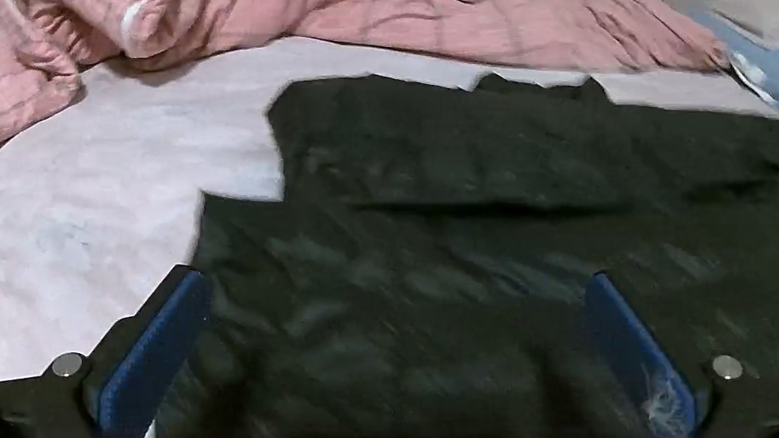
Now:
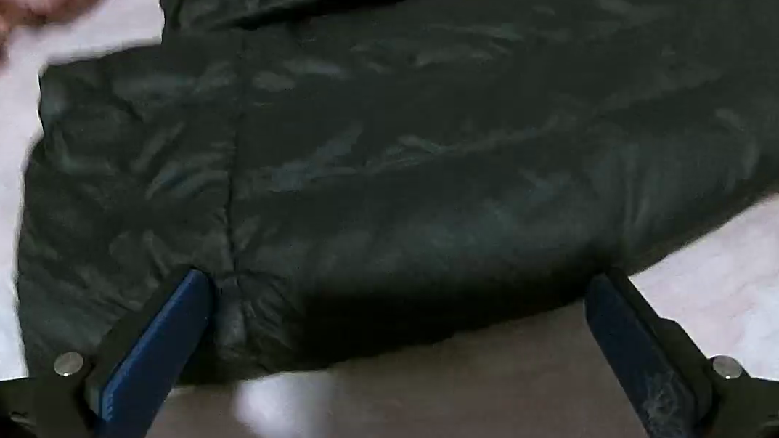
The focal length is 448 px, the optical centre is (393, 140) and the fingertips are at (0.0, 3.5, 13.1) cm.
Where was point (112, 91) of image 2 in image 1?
[265, 247]
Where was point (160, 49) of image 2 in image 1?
[310, 216]
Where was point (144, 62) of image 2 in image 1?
[296, 226]
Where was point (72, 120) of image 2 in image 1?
[231, 270]
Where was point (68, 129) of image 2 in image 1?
[226, 278]
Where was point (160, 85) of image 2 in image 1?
[312, 254]
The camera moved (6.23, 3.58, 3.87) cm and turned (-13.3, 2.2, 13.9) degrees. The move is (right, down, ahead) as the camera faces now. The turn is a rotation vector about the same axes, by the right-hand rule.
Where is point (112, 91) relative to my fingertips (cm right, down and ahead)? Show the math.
Match in image 1: (265, 247)
Lens distortion: too large to triangulate
Estimated depth: about 15.4 cm
Right of the camera: about -11.3 cm
Down from the camera: about -2.0 cm
Offset = (right, down, depth) - fingertips = (-11.3, -2.0, 15.4) - (0.0, 3.5, 13.1) = (-11.3, -5.5, 2.3) cm
Would the fingertips close on that exact spot? no
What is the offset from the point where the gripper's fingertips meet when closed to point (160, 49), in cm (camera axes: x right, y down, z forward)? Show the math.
Match in image 1: (310, 216)
Lens distortion: too large to triangulate
Estimated depth: about 16.7 cm
Right of the camera: about -9.8 cm
Down from the camera: about -3.8 cm
Offset = (right, down, depth) - fingertips = (-9.8, -3.8, 16.7) - (0.0, 3.5, 13.1) = (-9.8, -7.3, 3.6) cm
Would the fingertips close on that exact spot? no
